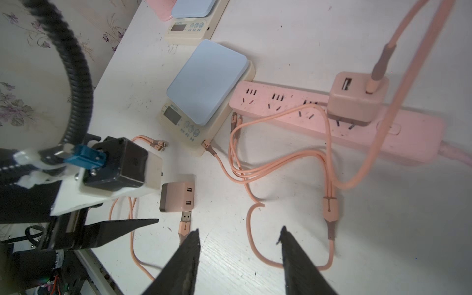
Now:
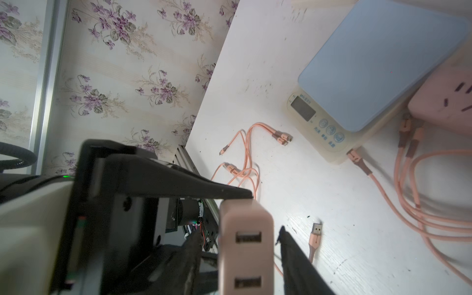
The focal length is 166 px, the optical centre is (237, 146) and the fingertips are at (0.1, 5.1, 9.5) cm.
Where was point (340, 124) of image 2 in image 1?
[194, 121]
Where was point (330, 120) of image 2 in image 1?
[190, 121]
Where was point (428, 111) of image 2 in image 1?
[237, 105]
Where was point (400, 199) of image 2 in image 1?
[231, 167]
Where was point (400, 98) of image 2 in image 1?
[225, 101]
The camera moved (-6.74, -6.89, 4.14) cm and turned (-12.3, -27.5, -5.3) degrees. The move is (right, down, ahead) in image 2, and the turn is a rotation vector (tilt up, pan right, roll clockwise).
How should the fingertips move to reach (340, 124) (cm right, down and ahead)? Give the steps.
Same point in image 1: (194, 121)
Lens distortion: small
Without the rotation = (194, 121) rotated by (12.3, 27.5, 5.3) degrees = (280, 82)
Disparity in x = 280 - 340 = -60 px
Pixels from centre = 280 - 237 = 43 px
Depth = (focal length * move right - pixels from centre * move ahead) / disparity = (166 * (-6.74) - 43 * 4.14) / (-60) = (-1118.84 - 178.02) / (-60) = -1296.86 / (-60) = 21.6 cm
Right of the camera ~ 13.4 cm
Down from the camera ~ -2.7 cm
Offset = (right, down, depth) - fingertips = (13.4, -2.7, 21.6) - (0.1, 5.1, 9.5) = (13.3, -7.8, 12.1) cm
Is that point where the fingertips would close? no
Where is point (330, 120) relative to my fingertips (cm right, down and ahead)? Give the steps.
Same point in image 1: (190, 121)
Lens distortion: small
Without the rotation = (190, 121) rotated by (12.3, 27.5, 5.3) degrees = (276, 82)
Disparity in x = 276 - 330 = -54 px
Pixels from centre = 276 - 237 = 39 px
Depth = (focal length * move right - pixels from centre * move ahead) / disparity = (166 * (-6.74) - 39 * 4.14) / (-54) = (-1118.84 - 161.46) / (-54) = -1280.3 / (-54) = 23.7 cm
Right of the camera ~ 13.3 cm
Down from the camera ~ -3.4 cm
Offset = (right, down, depth) - fingertips = (13.3, -3.4, 23.7) - (0.1, 5.1, 9.5) = (13.2, -8.5, 14.2) cm
Is that point where the fingertips would close? no
